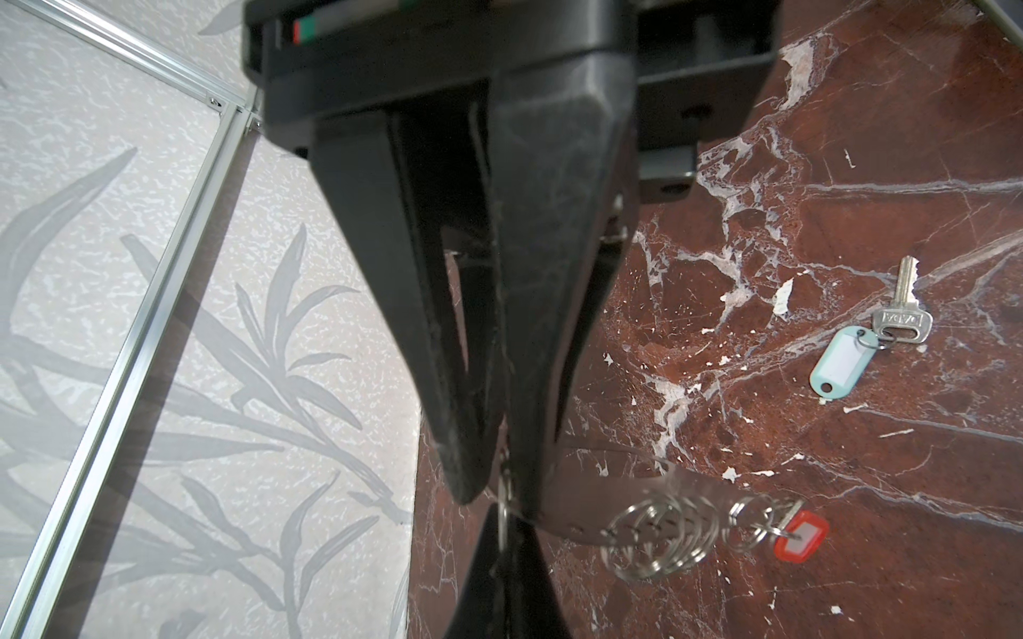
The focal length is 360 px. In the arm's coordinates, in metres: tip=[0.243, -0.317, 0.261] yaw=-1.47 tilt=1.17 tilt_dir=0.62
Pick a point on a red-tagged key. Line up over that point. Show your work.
Red-tagged key: at (808, 526)
Where the gripper would land: (790, 513)
Error right in the picture ≈ 0.009 m
Error up in the picture ≈ -0.007 m
Picture right, in the arm's axes = (cos(yaw), sin(yaw)) = (cos(-1.47), sin(-1.47)) = (0.101, -0.995)
Picture up, in the arm's axes = (-sin(yaw), cos(yaw)) = (0.995, 0.101)
Move = error right × picture right + error up × picture up = 0.009 × (0.101, -0.995) + (-0.007) × (0.995, 0.101) = (-0.006, -0.010) m
New position = tip + move = (0.243, -0.317) + (-0.006, -0.010) = (0.237, -0.327) m
Distance to move = √((-0.006)² + (-0.010)²) = 0.012 m
Lined up to begin with (within 0.02 m)? 0.012 < 0.02, so yes
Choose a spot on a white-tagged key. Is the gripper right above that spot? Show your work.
White-tagged key: at (896, 320)
Where the gripper would land: (790, 513)
Error right in the picture ≈ 0.089 m
Error up in the picture ≈ 0.102 m
Picture right, in the arm's axes = (cos(yaw), sin(yaw)) = (cos(-1.47), sin(-1.47)) = (0.101, -0.995)
Picture up, in the arm's axes = (-sin(yaw), cos(yaw)) = (0.995, 0.101)
Move = error right × picture right + error up × picture up = 0.089 × (0.101, -0.995) + 0.102 × (0.995, 0.101) = (0.110, -0.078) m
New position = tip + move = (0.243, -0.317) + (0.110, -0.078) = (0.353, -0.395) m
Distance to move = √(0.110² + (-0.078)²) = 0.135 m
Lined up (within 0.02 m)? 0.135 ≥ 0.02, so no
